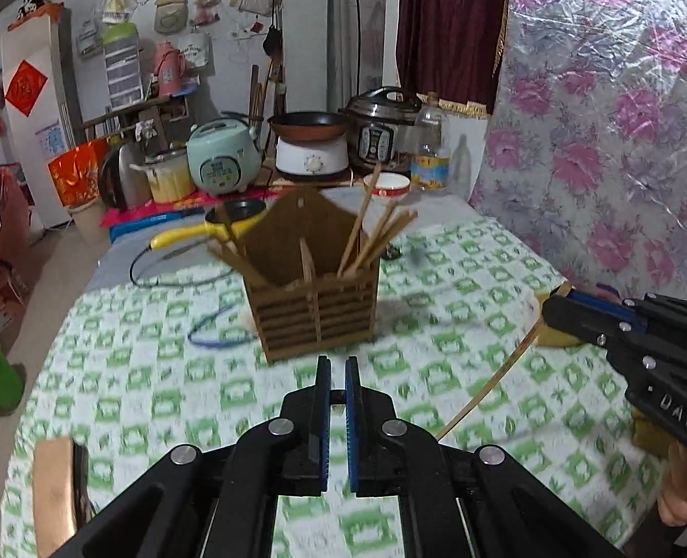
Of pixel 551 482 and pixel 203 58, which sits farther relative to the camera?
pixel 203 58

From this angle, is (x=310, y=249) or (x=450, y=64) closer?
(x=310, y=249)

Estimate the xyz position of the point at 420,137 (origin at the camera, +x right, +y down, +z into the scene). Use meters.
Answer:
(0.211, -0.386, 0.776)

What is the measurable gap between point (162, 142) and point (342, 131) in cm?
141.1

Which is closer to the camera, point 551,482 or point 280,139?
point 551,482

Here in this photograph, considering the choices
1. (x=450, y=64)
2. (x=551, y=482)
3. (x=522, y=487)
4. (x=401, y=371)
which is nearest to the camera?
(x=522, y=487)

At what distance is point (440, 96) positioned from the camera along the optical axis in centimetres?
86.3

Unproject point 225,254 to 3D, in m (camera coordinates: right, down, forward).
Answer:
(-0.098, -0.021, 0.248)

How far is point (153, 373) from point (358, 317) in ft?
0.922

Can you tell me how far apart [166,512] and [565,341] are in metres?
0.482

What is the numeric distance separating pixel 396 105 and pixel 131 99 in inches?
66.79

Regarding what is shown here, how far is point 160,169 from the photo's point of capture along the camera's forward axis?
779mm

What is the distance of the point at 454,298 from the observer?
0.467 m

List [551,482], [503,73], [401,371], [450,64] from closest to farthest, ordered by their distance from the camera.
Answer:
[551,482] → [401,371] → [503,73] → [450,64]

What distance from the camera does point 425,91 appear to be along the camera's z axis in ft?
2.994

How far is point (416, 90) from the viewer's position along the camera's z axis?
951 mm

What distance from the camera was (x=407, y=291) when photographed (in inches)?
19.18

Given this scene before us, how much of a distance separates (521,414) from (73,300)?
1.723m

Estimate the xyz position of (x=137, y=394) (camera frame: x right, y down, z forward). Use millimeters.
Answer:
(-264, 146, 319)

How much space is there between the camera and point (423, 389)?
1.113 feet

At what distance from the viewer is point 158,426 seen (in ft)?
0.942

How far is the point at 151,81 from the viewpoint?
1.421 metres

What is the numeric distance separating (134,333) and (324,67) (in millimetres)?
2145
